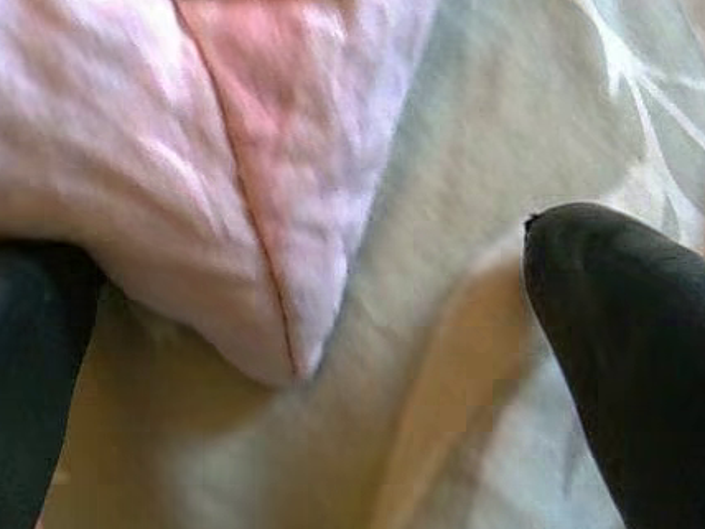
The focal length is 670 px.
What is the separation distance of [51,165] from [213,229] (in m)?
0.018

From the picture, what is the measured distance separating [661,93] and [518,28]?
2.9 centimetres

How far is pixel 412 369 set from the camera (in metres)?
0.104

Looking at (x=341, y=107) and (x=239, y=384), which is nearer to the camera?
(x=341, y=107)

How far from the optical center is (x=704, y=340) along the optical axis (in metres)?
0.067

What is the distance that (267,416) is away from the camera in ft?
0.336

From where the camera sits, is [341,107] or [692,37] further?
[692,37]

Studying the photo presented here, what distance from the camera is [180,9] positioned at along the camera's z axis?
6.8 cm

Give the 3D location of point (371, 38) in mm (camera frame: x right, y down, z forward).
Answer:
(2, -26, 77)

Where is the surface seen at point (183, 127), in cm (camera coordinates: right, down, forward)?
(-1.8, -1.4, 6.8)

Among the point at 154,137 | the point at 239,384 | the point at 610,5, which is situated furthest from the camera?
the point at 610,5

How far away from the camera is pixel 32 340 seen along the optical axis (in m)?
0.067

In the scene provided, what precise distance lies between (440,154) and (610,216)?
0.030m

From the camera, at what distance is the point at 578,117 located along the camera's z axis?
0.118 metres

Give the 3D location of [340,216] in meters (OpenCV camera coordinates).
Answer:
(-0.002, -0.006, 0.082)

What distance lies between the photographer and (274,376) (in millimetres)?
96

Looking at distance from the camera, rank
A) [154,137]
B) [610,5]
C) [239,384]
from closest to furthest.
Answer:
[154,137] < [239,384] < [610,5]

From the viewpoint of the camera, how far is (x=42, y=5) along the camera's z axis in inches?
2.35

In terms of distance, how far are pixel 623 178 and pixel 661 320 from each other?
0.172ft

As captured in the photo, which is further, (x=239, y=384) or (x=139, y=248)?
(x=239, y=384)

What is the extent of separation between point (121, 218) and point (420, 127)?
57mm

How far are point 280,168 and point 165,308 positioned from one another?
0.026 metres

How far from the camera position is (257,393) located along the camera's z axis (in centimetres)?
10.2
